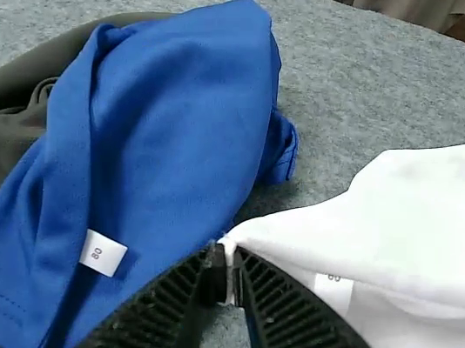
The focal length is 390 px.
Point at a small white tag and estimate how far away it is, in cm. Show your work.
Pixel: (103, 252)
Edges: (84, 245), (119, 262)
Apparent size = sqrt((119 - 84)^2 + (262 - 245)^2) = 39 px
Real size ≈ 1.7 cm
Depth = focal length * real size / apparent size = 390 * 1.7 / 39 = 17.0 cm
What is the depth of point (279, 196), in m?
0.233
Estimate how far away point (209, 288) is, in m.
0.119
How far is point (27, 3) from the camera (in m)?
0.384
